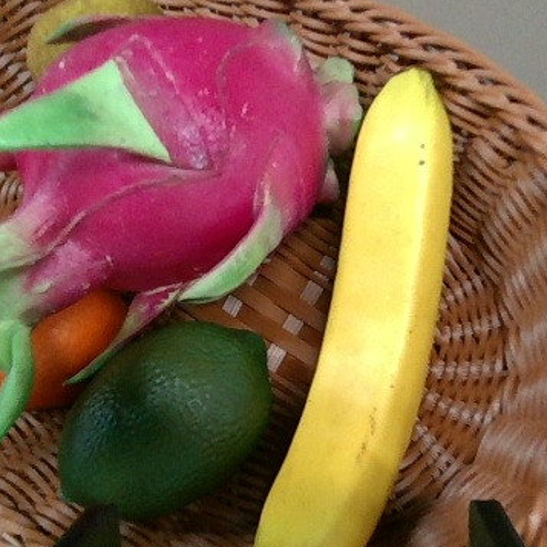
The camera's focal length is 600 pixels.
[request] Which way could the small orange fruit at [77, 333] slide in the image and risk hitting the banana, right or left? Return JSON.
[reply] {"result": "right"}
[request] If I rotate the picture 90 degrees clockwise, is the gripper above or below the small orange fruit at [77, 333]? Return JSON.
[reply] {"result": "below"}
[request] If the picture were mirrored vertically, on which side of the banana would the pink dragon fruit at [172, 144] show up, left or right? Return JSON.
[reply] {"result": "left"}
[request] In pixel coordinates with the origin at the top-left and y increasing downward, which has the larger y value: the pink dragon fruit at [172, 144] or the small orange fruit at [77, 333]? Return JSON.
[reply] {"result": "the small orange fruit"}
